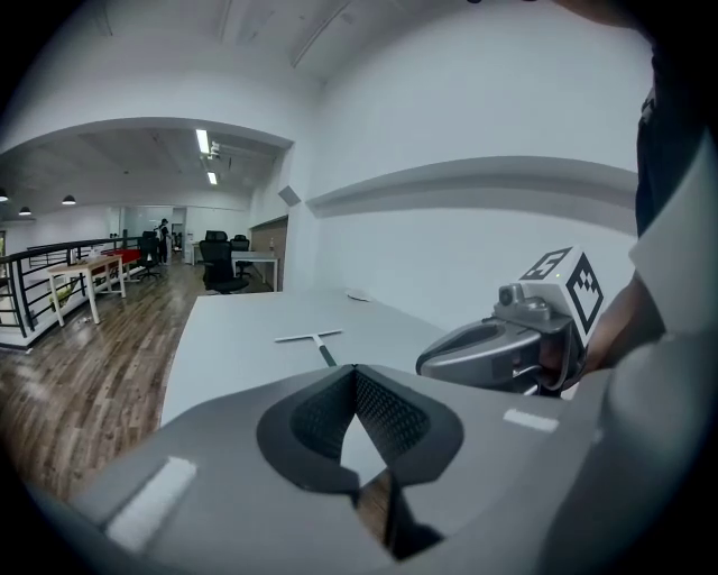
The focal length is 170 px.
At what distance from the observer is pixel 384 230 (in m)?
1.066

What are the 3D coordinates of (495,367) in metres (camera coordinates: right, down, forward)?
(0.112, 0.068, 0.104)

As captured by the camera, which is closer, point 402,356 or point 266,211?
point 402,356

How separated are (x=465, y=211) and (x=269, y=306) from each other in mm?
1060

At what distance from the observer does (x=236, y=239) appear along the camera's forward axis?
150.32 inches

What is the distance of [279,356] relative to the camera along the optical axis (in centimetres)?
44.6

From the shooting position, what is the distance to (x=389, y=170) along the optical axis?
796 millimetres

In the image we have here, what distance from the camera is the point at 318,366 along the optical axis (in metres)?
0.431

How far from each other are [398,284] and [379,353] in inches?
21.95

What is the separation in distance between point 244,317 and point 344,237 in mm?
988

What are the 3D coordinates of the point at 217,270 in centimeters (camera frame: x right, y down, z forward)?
(-201.2, -19.3, 205.8)

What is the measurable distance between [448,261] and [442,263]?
32 millimetres

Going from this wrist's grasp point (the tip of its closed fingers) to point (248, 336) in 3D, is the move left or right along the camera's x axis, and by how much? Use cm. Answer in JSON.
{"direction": "left", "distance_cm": 37.5}

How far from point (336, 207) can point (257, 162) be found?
415.4cm

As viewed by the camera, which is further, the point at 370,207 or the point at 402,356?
the point at 370,207

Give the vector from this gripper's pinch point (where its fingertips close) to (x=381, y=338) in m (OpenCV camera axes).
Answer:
(0.094, 0.160, 0.521)

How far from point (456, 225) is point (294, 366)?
0.884 m

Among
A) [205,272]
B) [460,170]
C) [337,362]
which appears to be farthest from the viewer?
[205,272]

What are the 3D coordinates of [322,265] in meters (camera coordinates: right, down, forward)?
(-0.330, -0.179, 1.670)

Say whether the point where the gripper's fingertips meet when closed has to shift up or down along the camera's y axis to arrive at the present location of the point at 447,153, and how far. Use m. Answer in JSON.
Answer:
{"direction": "up", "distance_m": 0.607}

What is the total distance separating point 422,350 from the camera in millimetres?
564

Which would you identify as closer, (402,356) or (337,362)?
(337,362)

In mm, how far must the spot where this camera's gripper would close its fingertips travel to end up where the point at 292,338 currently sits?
499

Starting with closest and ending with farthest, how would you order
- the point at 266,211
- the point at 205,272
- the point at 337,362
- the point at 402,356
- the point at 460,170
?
1. the point at 337,362
2. the point at 402,356
3. the point at 460,170
4. the point at 205,272
5. the point at 266,211

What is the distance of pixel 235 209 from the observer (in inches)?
182.19

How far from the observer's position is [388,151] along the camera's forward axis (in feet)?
2.604

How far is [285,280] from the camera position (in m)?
1.996
